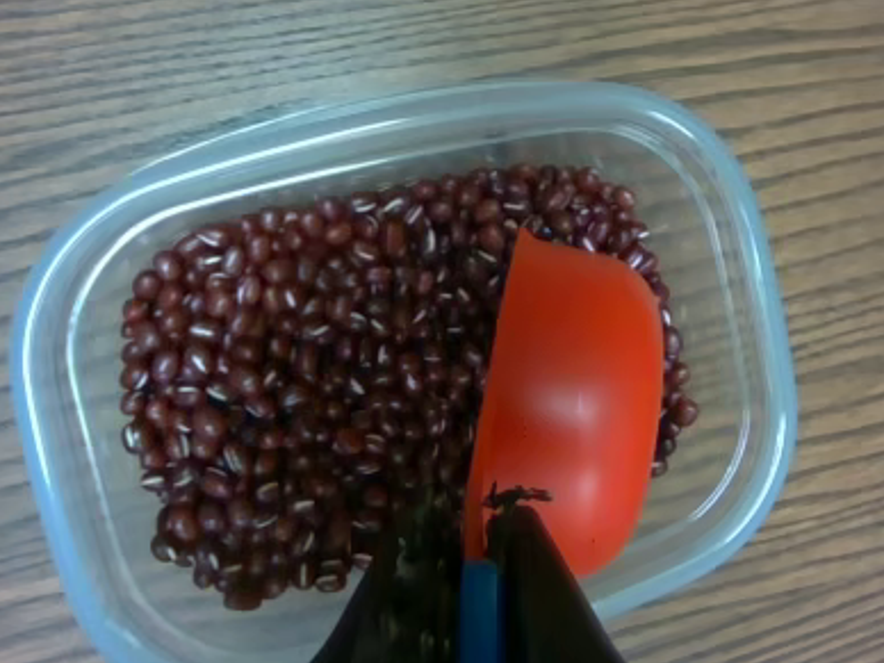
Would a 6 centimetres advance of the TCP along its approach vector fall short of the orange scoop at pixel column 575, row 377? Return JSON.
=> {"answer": false}
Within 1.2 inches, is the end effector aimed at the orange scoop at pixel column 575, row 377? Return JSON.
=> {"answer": true}
